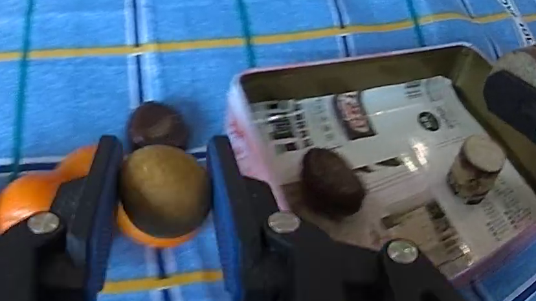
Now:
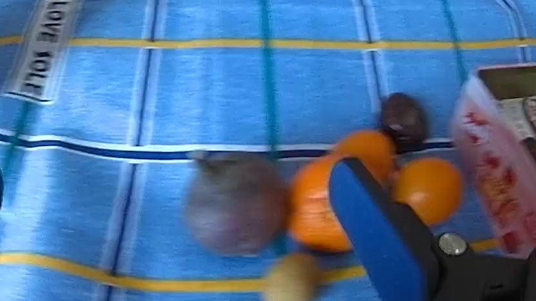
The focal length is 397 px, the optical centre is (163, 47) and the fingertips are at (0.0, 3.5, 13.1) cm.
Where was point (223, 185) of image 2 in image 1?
out of view
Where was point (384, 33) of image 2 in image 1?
[155, 35]
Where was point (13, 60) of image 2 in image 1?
out of view
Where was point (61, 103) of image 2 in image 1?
out of view
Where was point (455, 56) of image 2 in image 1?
[246, 53]
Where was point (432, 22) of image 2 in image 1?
[220, 18]
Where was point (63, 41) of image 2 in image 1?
out of view
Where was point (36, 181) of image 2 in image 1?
out of view
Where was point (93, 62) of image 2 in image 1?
out of view
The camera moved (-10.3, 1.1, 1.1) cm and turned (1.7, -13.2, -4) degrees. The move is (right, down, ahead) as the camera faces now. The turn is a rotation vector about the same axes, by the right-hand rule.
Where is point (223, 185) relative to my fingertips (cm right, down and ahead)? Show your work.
In image 1: out of view, so can't triangulate
Depth ≈ 15.8 cm
Right of the camera ≈ 2.5 cm
Down from the camera ≈ 5.8 cm
From the fingertips = (right, down, depth) - fingertips = (2.5, 5.8, 15.8) - (0.0, 3.5, 13.1) = (2.5, 2.3, 2.7) cm
Between the fingers? no
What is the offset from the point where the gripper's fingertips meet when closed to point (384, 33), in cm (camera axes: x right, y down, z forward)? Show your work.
In image 1: (155, 35)
Lens distortion: too large to triangulate
Depth ≈ 25.8 cm
Right of the camera ≈ 16.2 cm
Down from the camera ≈ -1.0 cm
From the fingertips = (right, down, depth) - fingertips = (16.2, -1.0, 25.8) - (0.0, 3.5, 13.1) = (16.2, -4.5, 12.7) cm
Between the fingers? no
